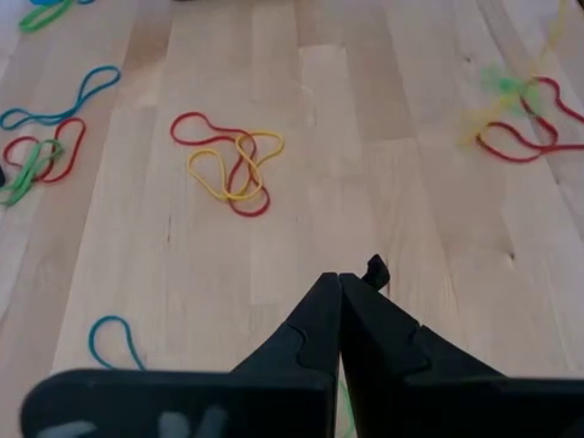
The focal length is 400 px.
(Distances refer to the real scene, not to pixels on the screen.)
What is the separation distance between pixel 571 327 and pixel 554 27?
296 mm

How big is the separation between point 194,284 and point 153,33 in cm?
30.7

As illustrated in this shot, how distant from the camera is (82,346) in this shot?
0.894 ft

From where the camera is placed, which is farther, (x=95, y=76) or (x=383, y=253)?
(x=95, y=76)

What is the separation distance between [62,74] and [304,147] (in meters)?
0.29

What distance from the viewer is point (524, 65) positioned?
0.36 m

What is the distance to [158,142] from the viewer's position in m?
0.36

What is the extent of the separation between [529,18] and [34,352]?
52.1 centimetres

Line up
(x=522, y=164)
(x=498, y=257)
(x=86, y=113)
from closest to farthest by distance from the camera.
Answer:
1. (x=498, y=257)
2. (x=522, y=164)
3. (x=86, y=113)

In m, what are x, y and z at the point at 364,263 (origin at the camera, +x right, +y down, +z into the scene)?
(0.052, 0.032, 0.282)

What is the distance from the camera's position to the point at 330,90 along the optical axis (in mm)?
368

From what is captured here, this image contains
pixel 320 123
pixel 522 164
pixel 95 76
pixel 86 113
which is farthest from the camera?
pixel 95 76

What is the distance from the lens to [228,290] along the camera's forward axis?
0.28m

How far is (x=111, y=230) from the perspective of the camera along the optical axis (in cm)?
31.7

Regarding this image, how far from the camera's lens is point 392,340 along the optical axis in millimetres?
67

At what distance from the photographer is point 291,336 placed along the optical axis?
6.9 cm

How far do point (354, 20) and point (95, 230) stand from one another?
0.33m

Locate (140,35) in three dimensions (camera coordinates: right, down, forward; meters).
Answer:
(-0.170, -0.205, 0.439)

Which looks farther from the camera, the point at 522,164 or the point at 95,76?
the point at 95,76

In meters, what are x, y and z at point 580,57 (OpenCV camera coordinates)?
(0.262, -0.146, 0.357)

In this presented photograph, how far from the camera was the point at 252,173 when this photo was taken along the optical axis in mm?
330

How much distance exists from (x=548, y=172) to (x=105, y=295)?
349 millimetres

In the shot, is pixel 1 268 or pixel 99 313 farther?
pixel 1 268
